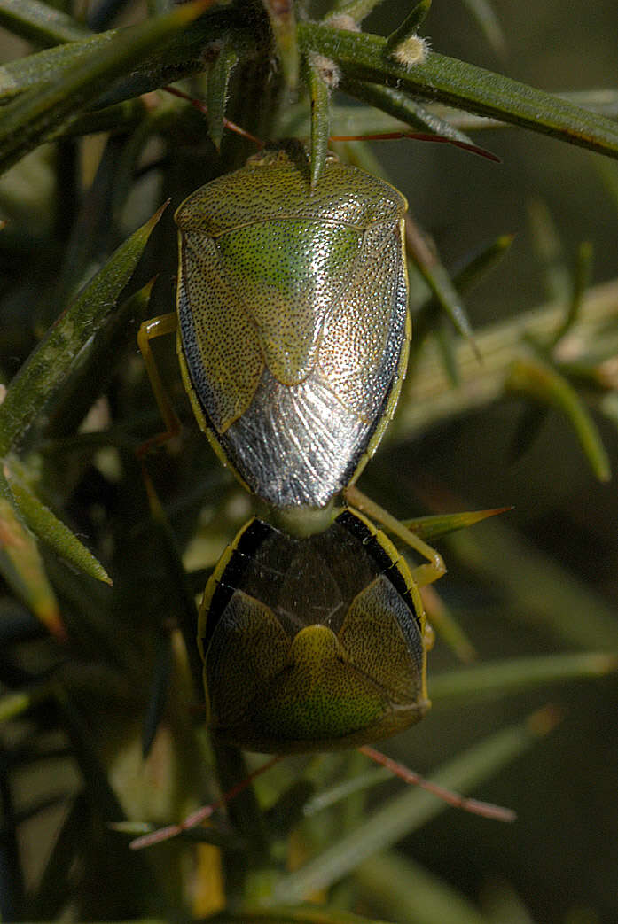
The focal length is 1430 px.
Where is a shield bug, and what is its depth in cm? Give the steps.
Pixel: (290, 322)
Edges: (290, 506), (293, 143)
Size in the image = √((293 − 290)² + (506 − 143)²) = 363 px
True size ≈ 1.1 cm
Depth = focal length × true size ÷ size in the image = 1430 × 1.1 ÷ 363 = 4.3 cm
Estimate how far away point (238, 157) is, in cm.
4.5
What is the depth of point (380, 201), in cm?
4.7
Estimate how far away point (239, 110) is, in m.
0.043
